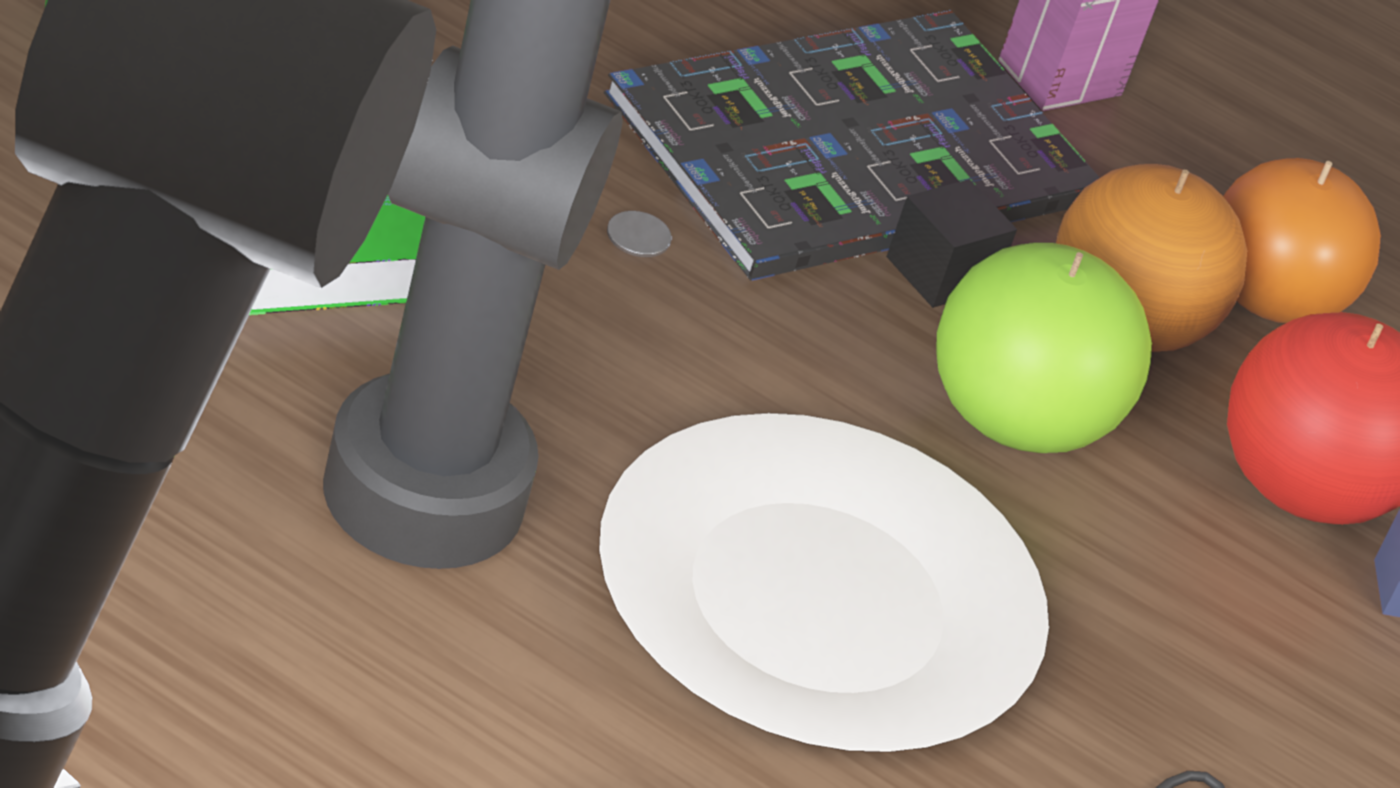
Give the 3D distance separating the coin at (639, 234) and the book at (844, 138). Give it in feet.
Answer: 0.4 feet
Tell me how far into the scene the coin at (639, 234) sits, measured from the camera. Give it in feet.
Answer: 4.6 feet
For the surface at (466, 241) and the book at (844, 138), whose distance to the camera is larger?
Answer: The book at (844, 138)
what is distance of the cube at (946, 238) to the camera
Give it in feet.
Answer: 4.6 feet
